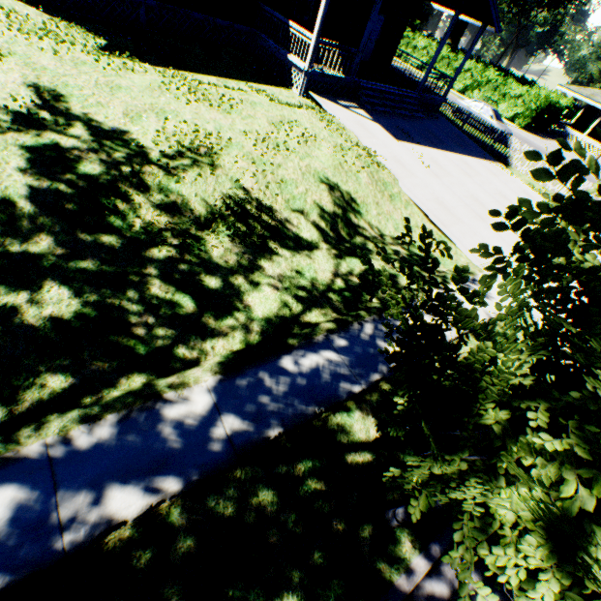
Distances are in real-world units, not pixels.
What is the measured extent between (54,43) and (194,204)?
24.3ft

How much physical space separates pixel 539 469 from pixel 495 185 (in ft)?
53.0

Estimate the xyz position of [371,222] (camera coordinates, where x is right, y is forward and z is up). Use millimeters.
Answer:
(2004, 8765, 2228)

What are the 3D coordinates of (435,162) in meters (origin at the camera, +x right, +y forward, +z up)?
(5.79, 13.28, 5.96)

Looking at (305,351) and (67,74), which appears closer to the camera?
(305,351)

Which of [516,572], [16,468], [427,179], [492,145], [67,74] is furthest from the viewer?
[492,145]

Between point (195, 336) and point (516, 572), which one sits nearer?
point (516, 572)

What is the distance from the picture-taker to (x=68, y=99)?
23.1 feet

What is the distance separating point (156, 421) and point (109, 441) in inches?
20.0

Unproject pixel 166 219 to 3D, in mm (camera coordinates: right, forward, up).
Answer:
(-2669, 6161, 1629)

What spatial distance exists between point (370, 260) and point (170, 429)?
3.27m

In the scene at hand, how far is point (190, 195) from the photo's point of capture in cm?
656

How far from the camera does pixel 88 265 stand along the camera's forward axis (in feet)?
16.5

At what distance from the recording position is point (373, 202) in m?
9.09

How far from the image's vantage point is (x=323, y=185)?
8397 millimetres

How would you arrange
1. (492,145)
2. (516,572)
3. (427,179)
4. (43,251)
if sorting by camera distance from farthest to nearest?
(492,145) → (427,179) → (43,251) → (516,572)

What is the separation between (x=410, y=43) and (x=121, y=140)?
1738 inches

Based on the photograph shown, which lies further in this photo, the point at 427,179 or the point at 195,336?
the point at 427,179

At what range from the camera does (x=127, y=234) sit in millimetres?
5648

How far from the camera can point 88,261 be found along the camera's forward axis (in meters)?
5.06

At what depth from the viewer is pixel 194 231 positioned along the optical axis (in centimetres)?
630

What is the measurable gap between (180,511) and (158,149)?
701 centimetres

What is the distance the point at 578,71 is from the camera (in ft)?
259
